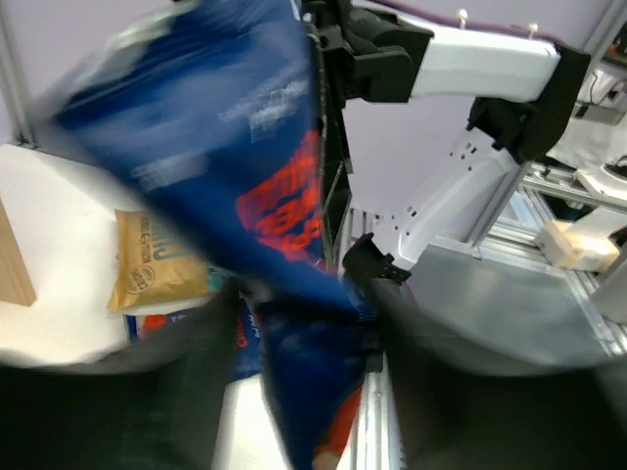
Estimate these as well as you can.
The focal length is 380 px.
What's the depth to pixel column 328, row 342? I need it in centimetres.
approximately 11.5 cm
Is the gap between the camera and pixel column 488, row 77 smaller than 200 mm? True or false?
false
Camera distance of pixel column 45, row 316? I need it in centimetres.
approximately 50.4 cm
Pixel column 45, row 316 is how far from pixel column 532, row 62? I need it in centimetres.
approximately 64.9 cm
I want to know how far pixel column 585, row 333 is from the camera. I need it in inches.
approximately 28.2 in
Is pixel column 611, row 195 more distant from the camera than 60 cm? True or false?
true
